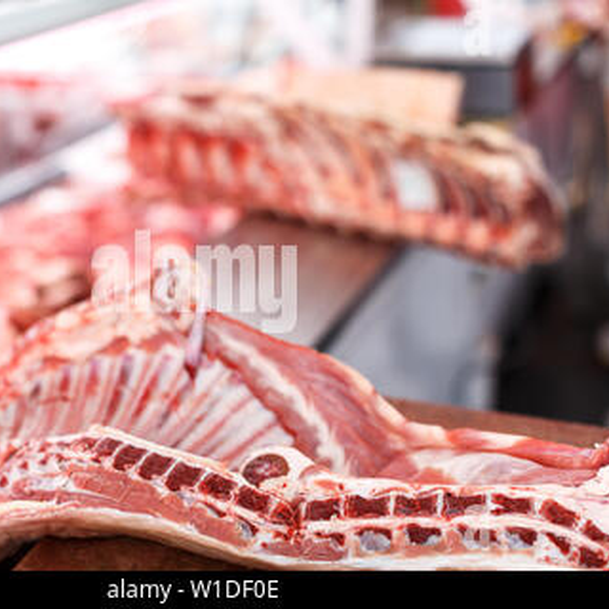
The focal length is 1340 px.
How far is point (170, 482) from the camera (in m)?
0.846
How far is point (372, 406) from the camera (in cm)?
92.8
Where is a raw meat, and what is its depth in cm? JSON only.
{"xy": [347, 168], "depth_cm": 166.7}
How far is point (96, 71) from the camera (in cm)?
200.0
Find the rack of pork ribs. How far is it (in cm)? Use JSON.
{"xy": [238, 465], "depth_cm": 89.8}
